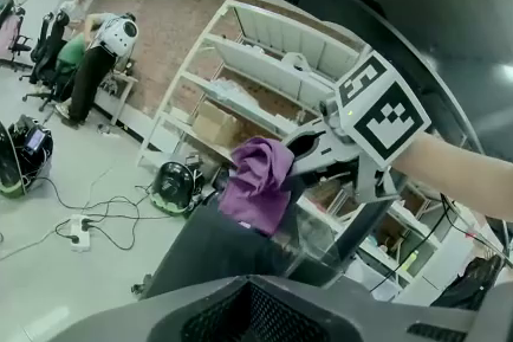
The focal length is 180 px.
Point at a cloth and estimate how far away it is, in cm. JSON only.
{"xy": [263, 156], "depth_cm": 20.5}
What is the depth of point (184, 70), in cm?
142.3
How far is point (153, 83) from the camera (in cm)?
221.4
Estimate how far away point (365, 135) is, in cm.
12.9
